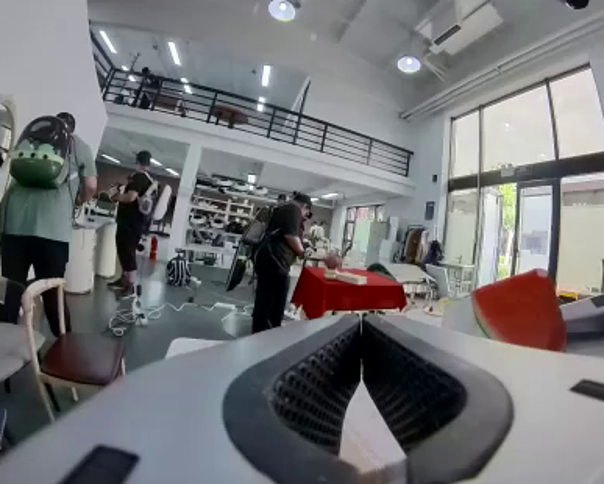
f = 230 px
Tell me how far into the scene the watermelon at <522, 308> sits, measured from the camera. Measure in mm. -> About 131 mm from the camera.
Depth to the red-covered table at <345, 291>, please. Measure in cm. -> 174.0 cm, roughly.
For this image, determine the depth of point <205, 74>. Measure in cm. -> 641.2 cm or so.
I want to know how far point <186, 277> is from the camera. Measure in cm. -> About 337.6 cm from the camera.
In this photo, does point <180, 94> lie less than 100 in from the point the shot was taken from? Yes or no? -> no
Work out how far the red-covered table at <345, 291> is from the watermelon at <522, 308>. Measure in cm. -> Just about 164.5 cm.
